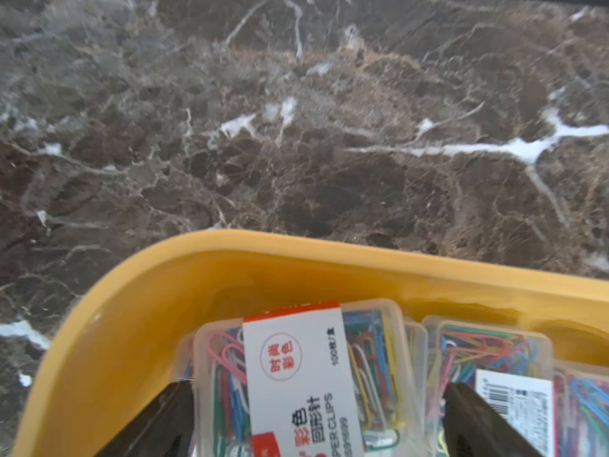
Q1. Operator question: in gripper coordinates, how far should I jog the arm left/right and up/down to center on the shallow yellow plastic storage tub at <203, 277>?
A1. Left: 3.8 cm, up: 2.8 cm

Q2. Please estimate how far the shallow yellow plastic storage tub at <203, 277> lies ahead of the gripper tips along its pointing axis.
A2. About 2.1 cm

